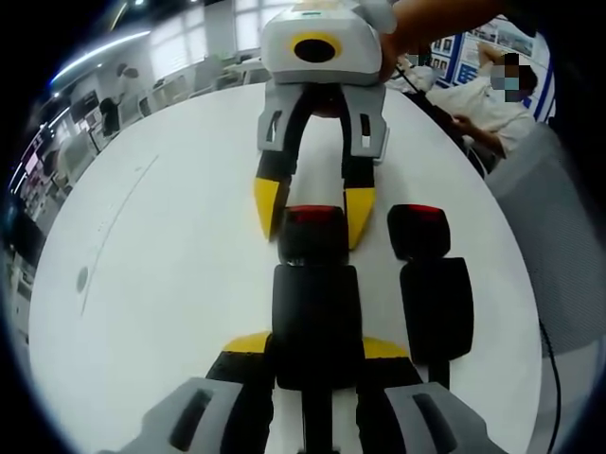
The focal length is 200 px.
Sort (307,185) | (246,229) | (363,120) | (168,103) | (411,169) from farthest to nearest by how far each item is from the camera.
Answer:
(168,103)
(411,169)
(307,185)
(246,229)
(363,120)

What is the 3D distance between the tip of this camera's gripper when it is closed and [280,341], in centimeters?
3.1

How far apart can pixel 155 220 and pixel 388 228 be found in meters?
0.246

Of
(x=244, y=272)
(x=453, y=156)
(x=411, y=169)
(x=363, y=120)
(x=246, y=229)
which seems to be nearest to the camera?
(x=363, y=120)

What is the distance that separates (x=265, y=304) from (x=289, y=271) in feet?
0.130

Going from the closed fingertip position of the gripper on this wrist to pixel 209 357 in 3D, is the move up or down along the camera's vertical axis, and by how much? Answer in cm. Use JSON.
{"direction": "down", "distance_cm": 2.2}

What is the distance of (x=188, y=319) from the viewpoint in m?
0.127

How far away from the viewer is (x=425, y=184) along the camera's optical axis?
0.211m

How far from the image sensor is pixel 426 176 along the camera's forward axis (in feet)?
0.723

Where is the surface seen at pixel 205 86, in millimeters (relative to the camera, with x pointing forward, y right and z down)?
(1643, -1287, -1930)

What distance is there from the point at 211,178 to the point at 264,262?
13.8cm

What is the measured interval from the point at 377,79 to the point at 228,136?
24.9 cm

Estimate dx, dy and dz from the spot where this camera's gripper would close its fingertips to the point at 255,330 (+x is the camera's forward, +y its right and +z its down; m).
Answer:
(0.011, -0.042, 0.002)

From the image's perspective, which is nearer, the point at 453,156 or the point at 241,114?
the point at 453,156

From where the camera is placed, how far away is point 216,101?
40.6 cm

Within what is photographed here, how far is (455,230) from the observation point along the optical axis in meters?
0.175

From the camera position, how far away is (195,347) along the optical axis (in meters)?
0.116

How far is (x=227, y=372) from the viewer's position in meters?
0.067

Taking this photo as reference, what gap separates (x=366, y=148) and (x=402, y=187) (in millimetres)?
100

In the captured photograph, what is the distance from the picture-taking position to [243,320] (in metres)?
0.130

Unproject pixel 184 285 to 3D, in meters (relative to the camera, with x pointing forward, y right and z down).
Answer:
(0.142, -0.106, 0.035)

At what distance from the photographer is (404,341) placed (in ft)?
0.397

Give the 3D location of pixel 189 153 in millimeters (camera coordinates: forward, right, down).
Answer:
(250, -189, -141)

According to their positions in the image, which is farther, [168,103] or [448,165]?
[168,103]

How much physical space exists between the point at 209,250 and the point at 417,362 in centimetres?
18.4

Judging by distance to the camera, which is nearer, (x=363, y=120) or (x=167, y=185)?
(x=363, y=120)

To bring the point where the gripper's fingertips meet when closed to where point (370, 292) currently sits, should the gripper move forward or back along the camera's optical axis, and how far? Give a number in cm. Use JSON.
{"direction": "forward", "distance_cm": 2.7}
